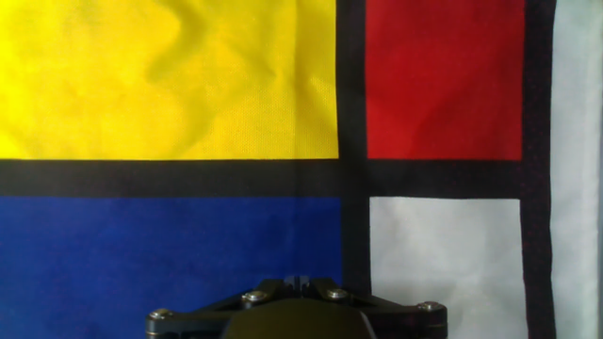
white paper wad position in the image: not visible
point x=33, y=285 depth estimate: 30.3 centimetres
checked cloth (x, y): x=170, y=85
